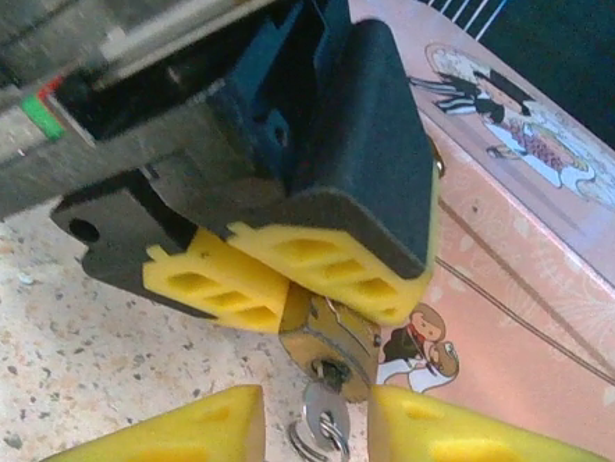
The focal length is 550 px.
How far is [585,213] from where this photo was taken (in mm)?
177

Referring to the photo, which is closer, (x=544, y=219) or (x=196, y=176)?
(x=196, y=176)

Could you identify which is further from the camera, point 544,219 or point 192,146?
point 544,219

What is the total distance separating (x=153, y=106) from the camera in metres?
0.075

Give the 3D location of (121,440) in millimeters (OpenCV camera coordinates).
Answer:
(-25, 28, 73)

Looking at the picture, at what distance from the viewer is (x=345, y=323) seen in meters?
0.121

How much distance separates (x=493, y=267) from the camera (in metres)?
0.156

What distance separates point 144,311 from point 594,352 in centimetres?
13.9

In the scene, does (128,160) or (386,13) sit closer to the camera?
(128,160)

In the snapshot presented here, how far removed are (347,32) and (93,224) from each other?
6.2cm

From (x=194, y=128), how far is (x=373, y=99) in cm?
3.9

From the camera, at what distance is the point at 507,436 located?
7.2 cm

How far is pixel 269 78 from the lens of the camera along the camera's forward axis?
0.263 ft

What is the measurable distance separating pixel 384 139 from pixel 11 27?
6.0cm

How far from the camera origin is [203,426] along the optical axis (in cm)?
7.7

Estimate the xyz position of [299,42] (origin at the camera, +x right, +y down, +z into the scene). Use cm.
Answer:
(-0.1, -3.2, 9.1)

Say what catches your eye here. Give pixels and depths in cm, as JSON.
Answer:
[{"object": "key", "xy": [323, 407], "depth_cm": 12.7}, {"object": "brass padlock", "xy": [341, 338], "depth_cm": 11.9}]

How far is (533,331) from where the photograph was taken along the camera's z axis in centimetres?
15.3
